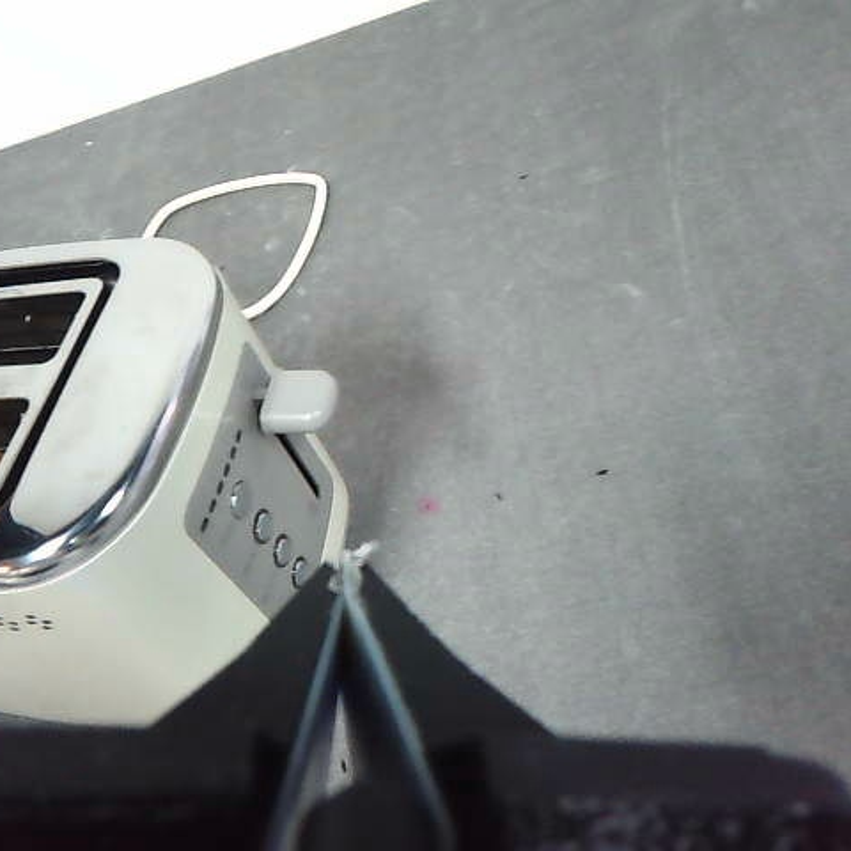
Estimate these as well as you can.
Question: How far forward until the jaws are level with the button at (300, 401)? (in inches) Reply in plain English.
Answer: Approx. 7.0 inches.

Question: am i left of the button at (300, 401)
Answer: nope

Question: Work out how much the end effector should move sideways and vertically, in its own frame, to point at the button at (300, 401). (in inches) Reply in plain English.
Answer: Go 0.9 inches to the left and 1.3 inches down.

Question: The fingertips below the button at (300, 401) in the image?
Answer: Yep.

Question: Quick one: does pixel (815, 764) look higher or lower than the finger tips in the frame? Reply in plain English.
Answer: In the frame, pixel (815, 764) appears lower than the finger tips.

